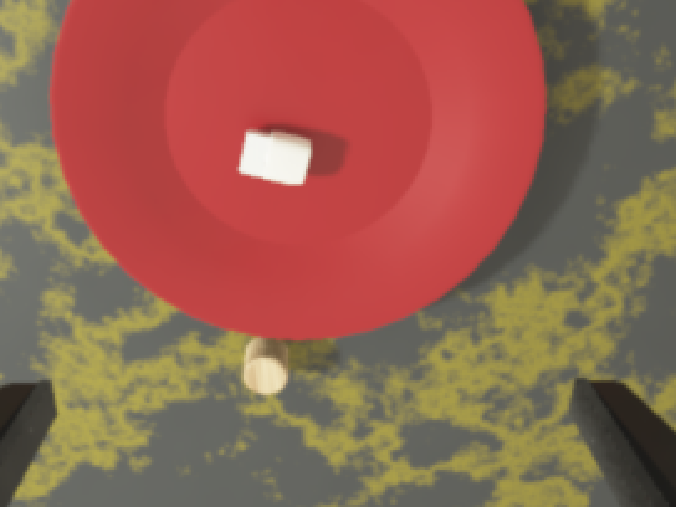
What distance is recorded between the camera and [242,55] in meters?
0.306

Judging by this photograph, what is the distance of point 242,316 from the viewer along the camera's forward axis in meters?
0.355

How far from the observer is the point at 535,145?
0.314 m

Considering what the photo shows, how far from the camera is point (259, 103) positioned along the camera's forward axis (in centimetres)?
31.7

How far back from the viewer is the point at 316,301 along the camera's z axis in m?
0.358
